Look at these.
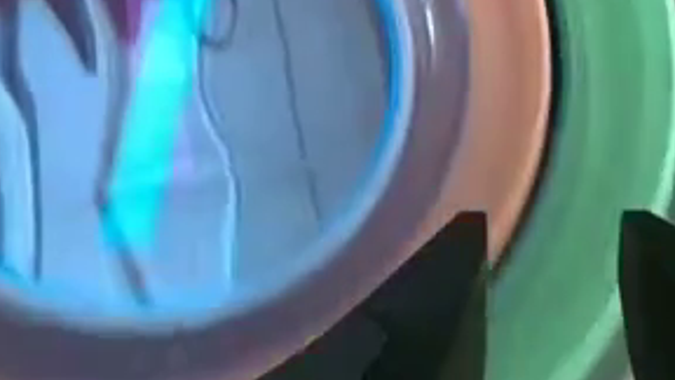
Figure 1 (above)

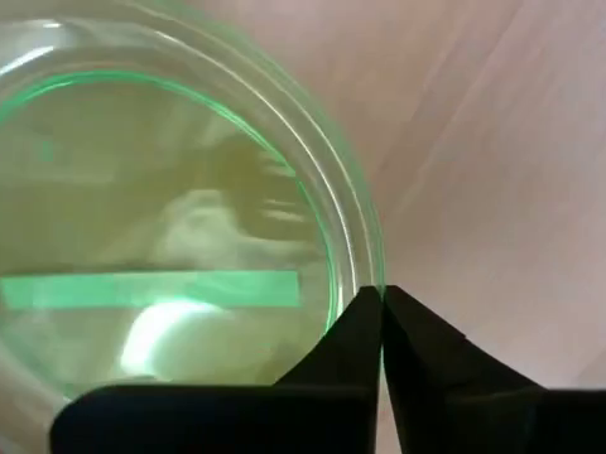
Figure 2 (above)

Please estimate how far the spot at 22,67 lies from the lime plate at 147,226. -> 5.3cm
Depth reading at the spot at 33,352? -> 15.1cm
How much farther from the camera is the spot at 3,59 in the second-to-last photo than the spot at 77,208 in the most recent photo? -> 7.2cm
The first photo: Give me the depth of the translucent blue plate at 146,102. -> 20.2cm
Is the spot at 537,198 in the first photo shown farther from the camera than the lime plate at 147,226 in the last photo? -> Yes
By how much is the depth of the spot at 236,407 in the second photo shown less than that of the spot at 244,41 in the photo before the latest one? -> 17.0cm
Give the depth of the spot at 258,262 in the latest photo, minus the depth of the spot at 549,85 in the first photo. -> -6.0cm
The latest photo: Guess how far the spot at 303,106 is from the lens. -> 11.3cm
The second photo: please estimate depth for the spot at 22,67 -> 11.8cm
